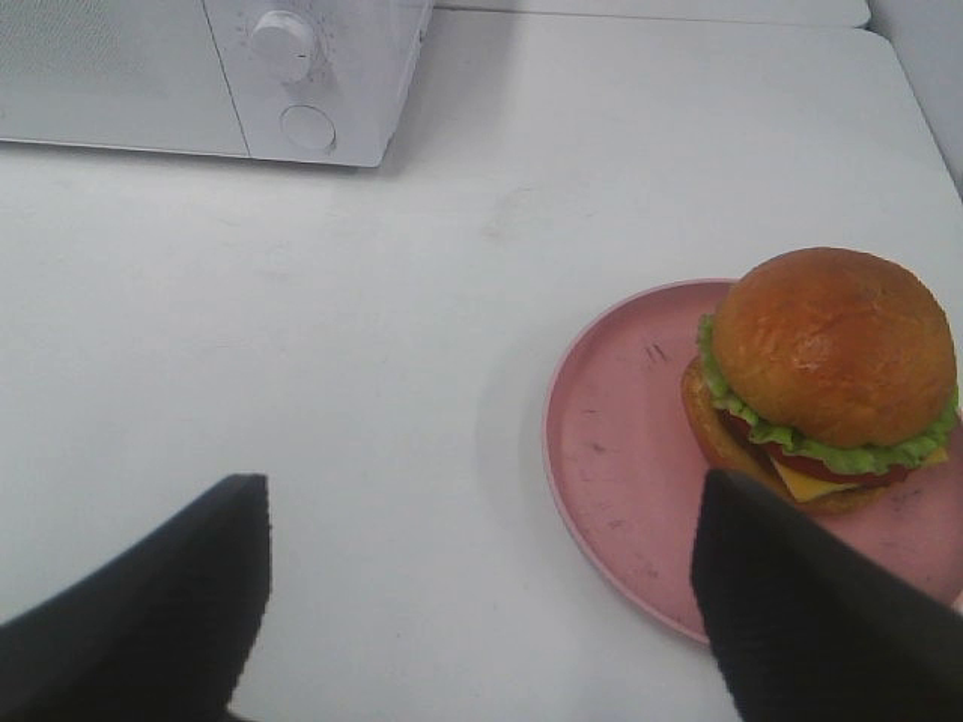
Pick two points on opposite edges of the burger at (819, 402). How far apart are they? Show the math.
Physical size ≈ 12.3 cm
Edge pixels: (819, 248), (819, 513)
Size in pixels = 513 - 248 = 265 px
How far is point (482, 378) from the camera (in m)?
0.42
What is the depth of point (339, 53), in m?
0.44
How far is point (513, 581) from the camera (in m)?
0.35
